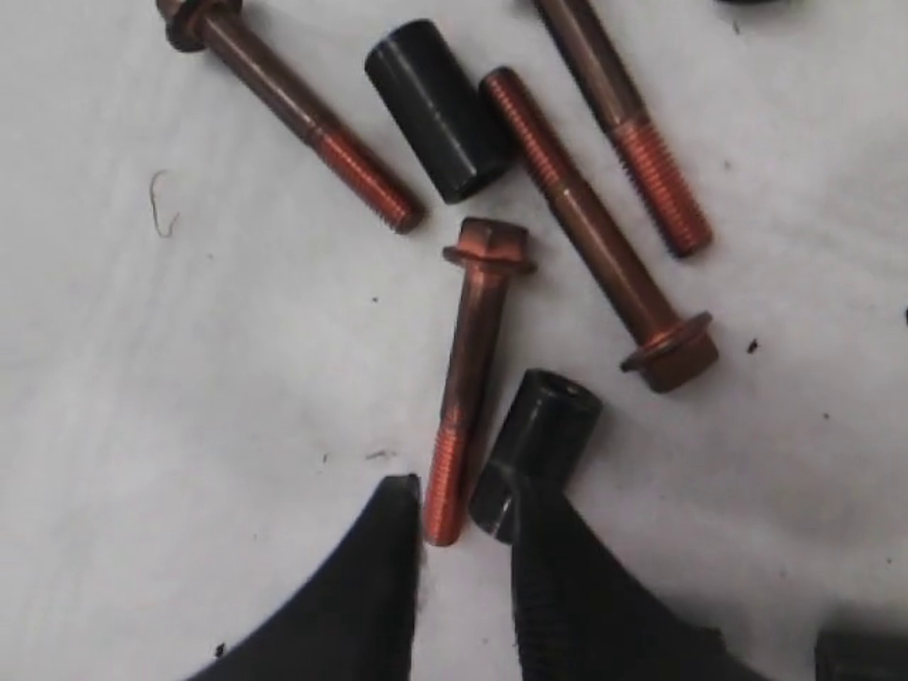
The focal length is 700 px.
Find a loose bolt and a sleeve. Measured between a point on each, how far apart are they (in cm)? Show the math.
Loose bolt: pixel (471, 371), depth ≈ 15.2 cm
Sleeve: pixel (541, 439), depth ≈ 14.7 cm
Offset in the image plane ≈ 2.0 cm
Depth offset = 15.2 - 14.7 = 0.5 cm
Distance = sqrt(offset in the image plane^2 + depth offset^2) = sqrt(2.0^2 + 0.5^2) = 2.1 cm
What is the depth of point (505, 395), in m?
0.161
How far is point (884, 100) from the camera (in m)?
0.133
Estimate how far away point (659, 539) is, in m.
0.157
